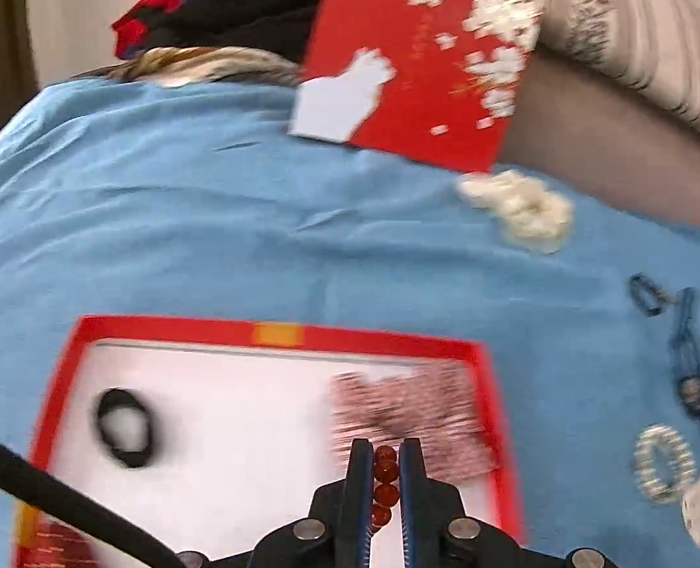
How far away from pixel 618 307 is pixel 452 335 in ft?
0.64

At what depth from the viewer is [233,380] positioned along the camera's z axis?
228 mm

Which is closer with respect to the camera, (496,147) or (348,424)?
(348,424)

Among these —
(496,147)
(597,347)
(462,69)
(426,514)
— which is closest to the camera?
(426,514)

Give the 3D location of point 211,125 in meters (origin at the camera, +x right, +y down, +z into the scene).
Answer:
(-0.166, -0.194, 0.431)

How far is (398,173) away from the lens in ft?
1.37

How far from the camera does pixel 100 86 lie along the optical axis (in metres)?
0.44

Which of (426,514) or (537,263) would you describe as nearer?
(426,514)

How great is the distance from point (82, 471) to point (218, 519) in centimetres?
8.9

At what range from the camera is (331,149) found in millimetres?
432

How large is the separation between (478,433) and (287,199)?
0.25 meters

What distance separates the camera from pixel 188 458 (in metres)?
0.19

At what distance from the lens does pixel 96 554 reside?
0.467ft

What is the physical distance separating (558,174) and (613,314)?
281 millimetres

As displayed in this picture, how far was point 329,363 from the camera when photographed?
243 mm

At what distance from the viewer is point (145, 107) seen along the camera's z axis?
430 mm

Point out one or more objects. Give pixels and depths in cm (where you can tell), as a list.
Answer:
- red bead bracelet (384, 488)
- cream scrunchie (520, 209): 35.7 cm
- red box lid (416, 57): 38.3 cm
- blue cloth (196, 226): 31.1 cm
- red patterned scrunchie (410, 413): 19.8 cm
- black hair tie (646, 297)

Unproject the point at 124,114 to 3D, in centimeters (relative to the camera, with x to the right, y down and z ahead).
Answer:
(-29.1, -22.8, 42.1)
